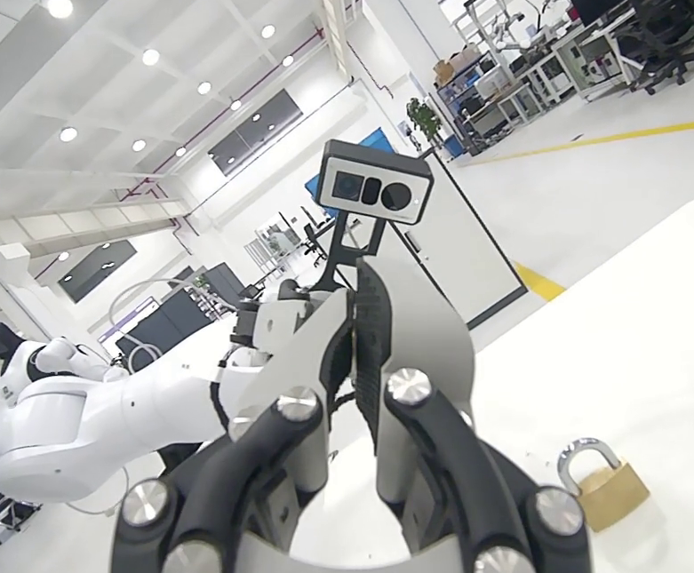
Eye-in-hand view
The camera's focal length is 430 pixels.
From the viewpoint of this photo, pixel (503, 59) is 516 cm away.
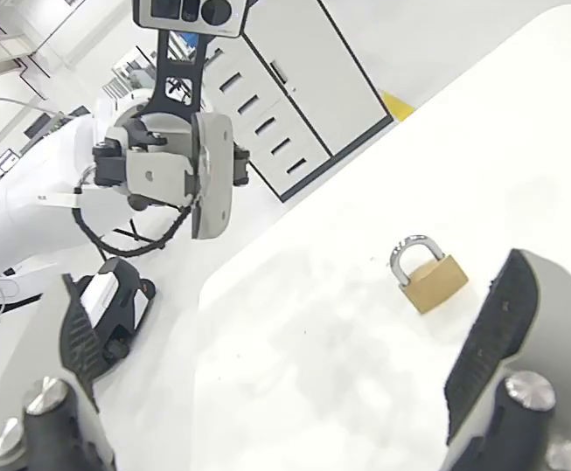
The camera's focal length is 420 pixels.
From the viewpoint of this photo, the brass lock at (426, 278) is 31 cm away.
